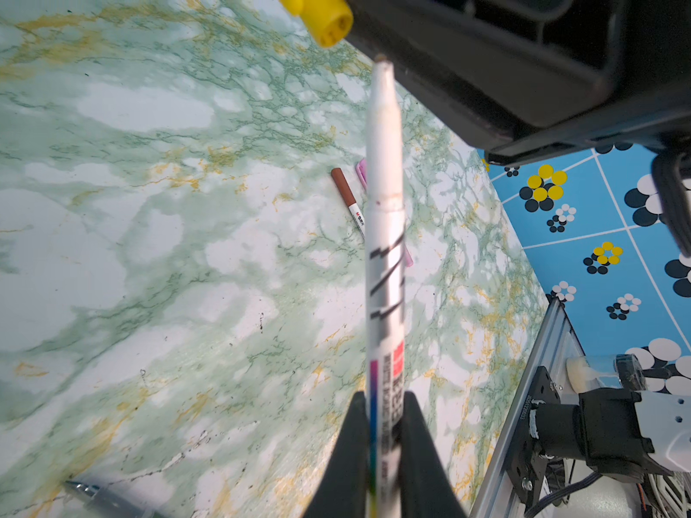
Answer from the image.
- If I'm looking through this camera, how far away is the surface at column 449, row 249? Roughly is fine. Reply in plain English.
- Roughly 42 cm from the viewpoint.
- What's the front-to-back distance from the surface at column 375, row 443 to the surface at column 110, row 491, relative to the camera? Roughly is fine. Reply in plain English.
- Looks like 10 cm.
- How far is the surface at column 375, row 443 to the surface at column 346, row 380? Roughly is fine. Reply in plain English.
- Straight line: 20 cm.
